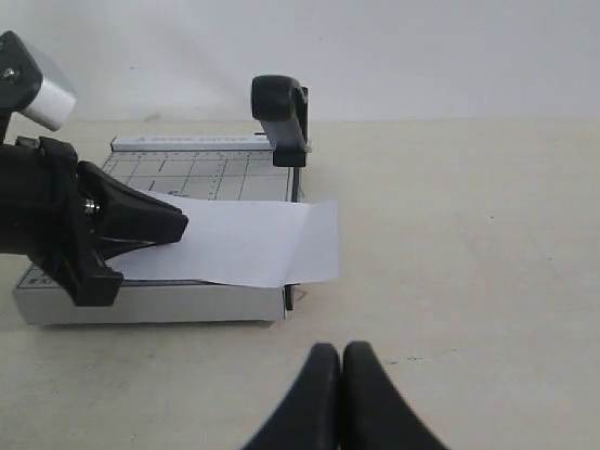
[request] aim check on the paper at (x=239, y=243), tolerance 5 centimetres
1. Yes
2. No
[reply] 2
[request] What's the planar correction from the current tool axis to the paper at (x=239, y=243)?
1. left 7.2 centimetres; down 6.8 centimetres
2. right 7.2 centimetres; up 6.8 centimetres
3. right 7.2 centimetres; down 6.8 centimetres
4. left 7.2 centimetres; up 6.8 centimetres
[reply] 1
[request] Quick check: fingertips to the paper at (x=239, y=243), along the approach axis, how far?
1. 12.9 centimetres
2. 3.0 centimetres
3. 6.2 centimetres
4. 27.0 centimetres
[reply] 4
